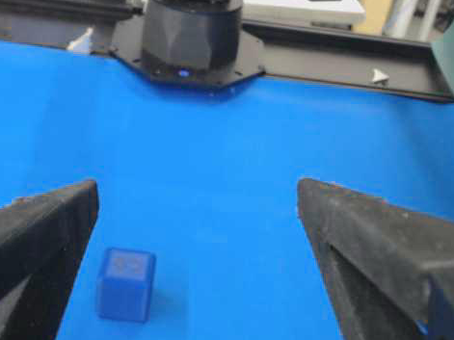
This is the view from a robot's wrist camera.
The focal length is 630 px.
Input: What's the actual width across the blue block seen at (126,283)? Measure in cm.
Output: 3.8 cm
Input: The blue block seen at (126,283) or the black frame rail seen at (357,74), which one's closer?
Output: the blue block
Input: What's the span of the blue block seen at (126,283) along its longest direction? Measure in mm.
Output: 55 mm
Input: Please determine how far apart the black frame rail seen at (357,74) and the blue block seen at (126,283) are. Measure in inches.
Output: 21.2 in
